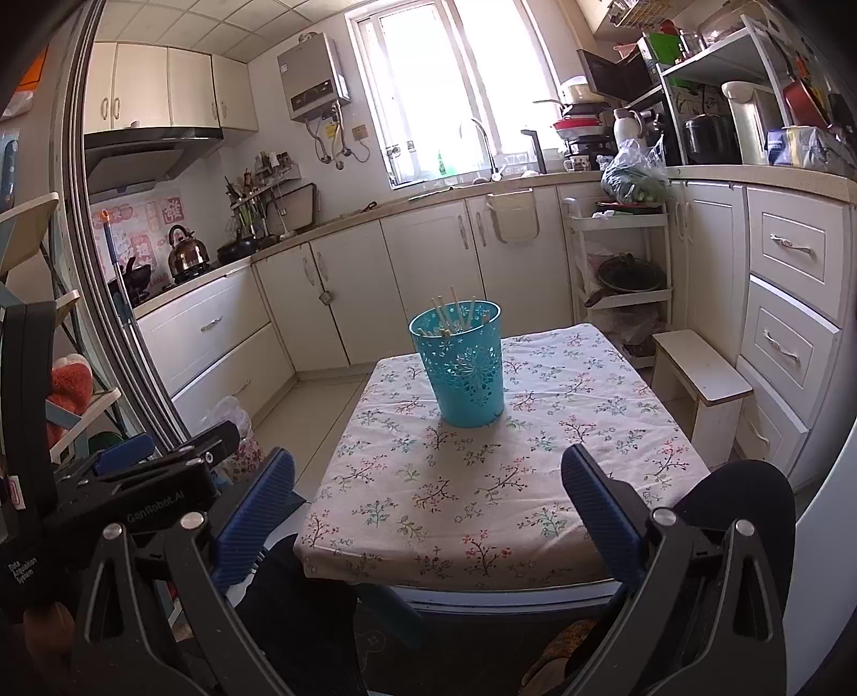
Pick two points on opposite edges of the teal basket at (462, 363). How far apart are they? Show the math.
True size ~ 10.4 cm
Opposite edges: (427, 373), (501, 359)
Size in pixels = sqrt((501 - 427)**2 + (373 - 359)**2) = 75 px
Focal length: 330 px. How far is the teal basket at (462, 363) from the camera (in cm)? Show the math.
Depth = focal length * true size / size in pixels = 330 * 10.4 / 75 = 45.8 cm
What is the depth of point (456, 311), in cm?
51.5
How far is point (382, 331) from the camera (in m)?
1.537
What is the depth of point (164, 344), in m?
0.965
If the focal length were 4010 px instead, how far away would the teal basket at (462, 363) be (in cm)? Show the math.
Depth = focal length * true size / size in pixels = 4010 * 10.4 / 75 = 556.1 cm
